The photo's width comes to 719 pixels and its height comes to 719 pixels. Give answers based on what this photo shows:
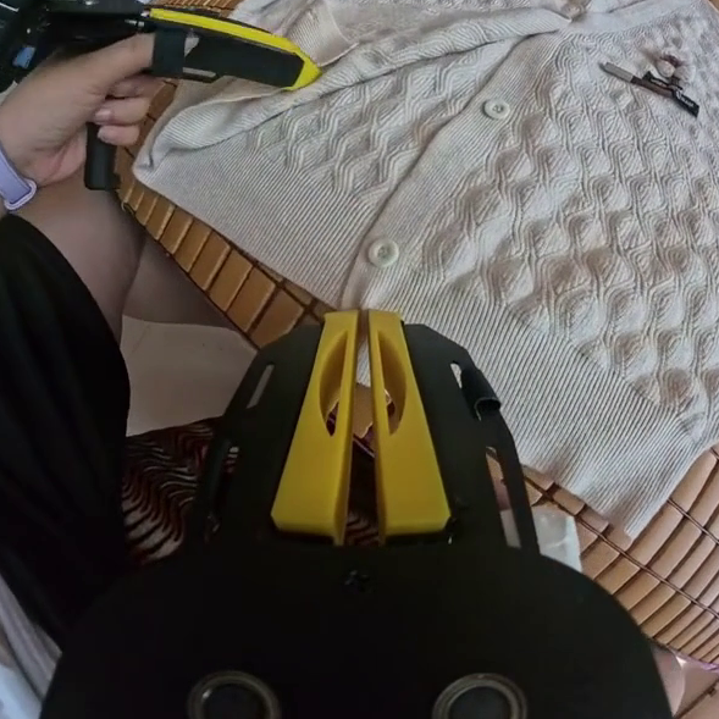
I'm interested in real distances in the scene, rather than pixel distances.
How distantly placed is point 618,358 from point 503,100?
169 millimetres

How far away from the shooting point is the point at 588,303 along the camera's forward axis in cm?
15.0

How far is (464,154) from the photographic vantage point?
0.169 m

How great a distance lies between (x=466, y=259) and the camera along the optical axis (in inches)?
6.61

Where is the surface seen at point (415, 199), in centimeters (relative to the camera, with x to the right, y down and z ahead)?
(3.2, -8.9, 17.5)

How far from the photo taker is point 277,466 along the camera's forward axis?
7.1 centimetres

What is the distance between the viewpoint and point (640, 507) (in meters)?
0.134

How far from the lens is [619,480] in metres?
0.142

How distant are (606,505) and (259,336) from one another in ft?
0.726

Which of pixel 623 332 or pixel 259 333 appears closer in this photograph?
pixel 623 332

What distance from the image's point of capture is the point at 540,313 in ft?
0.515

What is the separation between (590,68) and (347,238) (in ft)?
0.707

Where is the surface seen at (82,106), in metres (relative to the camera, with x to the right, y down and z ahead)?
(-0.167, -0.143, 0.124)

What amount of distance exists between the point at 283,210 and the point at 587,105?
0.211 metres

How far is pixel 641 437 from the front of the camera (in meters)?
0.140

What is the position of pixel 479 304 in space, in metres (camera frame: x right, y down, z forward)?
(0.061, -0.027, 0.166)

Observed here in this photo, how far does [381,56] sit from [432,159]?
95 millimetres

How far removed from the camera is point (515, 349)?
161 millimetres

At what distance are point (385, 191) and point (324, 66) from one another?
0.115 m

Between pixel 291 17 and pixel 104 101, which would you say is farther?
pixel 291 17
